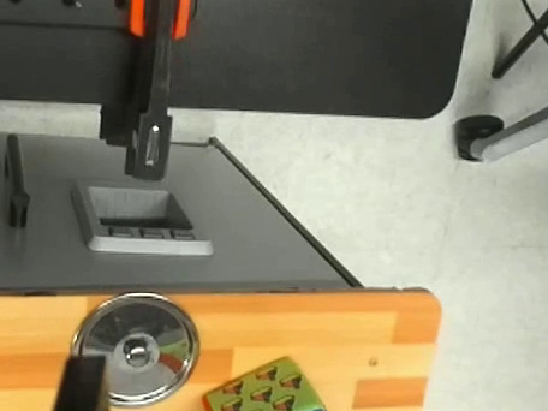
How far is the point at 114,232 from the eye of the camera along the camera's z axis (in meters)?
0.78

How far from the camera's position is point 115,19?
1.452 ft

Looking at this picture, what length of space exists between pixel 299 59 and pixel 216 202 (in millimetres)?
465

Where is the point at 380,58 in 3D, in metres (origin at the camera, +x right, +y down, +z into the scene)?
(0.056, -0.078, 0.492)

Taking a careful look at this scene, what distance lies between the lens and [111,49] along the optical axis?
17.64 inches

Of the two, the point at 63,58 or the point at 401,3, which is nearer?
the point at 63,58

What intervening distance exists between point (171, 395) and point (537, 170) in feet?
2.89

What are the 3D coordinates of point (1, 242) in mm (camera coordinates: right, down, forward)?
(-234, 31, 741)

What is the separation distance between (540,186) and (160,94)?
1.06 metres

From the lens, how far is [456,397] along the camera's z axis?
1.46m

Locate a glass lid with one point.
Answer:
[137,351]

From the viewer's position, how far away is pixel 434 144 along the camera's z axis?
133.1 cm

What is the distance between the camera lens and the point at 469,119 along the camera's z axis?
1331 mm

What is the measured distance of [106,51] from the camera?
1.470 feet

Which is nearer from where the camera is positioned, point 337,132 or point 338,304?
point 338,304

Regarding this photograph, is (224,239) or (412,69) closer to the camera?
(412,69)

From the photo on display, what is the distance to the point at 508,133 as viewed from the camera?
1.29 meters

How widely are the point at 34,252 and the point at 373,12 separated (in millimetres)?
377
